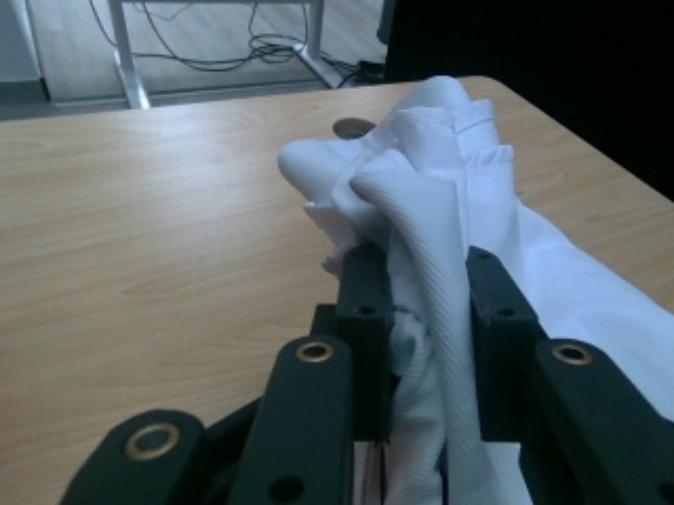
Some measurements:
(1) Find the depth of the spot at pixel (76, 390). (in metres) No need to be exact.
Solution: Around 0.23 metres
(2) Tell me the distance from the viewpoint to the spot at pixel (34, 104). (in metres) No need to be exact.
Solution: Around 1.55 metres
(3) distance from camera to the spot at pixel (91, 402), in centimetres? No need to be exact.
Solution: Around 23 centimetres
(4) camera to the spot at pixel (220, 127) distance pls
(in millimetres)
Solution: Around 417 millimetres
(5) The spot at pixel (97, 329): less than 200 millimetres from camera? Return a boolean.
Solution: False
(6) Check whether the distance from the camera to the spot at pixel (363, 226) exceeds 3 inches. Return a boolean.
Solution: True
